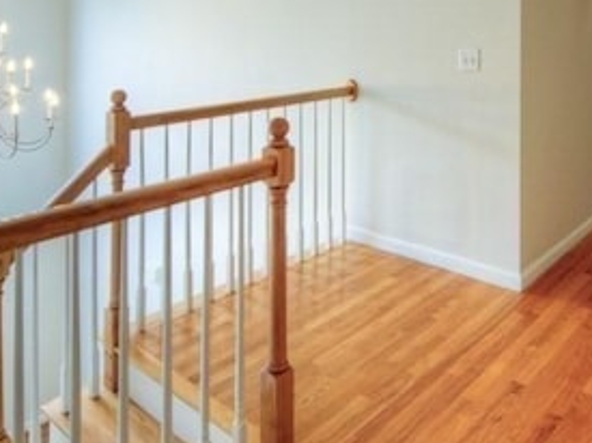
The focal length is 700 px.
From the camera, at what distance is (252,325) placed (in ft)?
10.9

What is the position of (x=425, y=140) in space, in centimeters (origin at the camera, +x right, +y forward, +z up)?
(74, 392, 46)

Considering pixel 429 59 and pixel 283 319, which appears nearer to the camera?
pixel 283 319

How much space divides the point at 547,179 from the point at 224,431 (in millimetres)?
2411

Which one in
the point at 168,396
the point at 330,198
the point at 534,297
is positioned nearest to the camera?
the point at 168,396

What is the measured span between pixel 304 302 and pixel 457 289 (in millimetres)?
814

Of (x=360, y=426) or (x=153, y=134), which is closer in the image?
(x=360, y=426)

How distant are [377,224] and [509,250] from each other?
2.91 feet

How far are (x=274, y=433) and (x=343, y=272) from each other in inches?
67.9

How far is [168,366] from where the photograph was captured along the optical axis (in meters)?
1.96

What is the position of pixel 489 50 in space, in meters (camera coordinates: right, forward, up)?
(1.02, 3.55, 0.90)

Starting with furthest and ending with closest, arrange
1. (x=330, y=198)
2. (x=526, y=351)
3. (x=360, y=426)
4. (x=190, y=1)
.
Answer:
(x=190, y=1) → (x=330, y=198) → (x=526, y=351) → (x=360, y=426)

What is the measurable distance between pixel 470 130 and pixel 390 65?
2.10 feet

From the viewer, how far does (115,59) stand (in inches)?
241

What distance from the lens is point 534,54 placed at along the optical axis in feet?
11.8

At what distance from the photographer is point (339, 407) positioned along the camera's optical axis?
8.49 ft

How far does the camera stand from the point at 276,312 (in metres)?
2.26

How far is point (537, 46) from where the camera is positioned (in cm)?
361

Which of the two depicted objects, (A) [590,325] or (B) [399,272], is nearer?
(A) [590,325]

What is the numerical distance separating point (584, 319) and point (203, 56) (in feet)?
11.0

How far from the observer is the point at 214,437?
250cm

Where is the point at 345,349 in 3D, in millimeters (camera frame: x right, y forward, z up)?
(220, 3026, -544)

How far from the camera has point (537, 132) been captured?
3.70 m
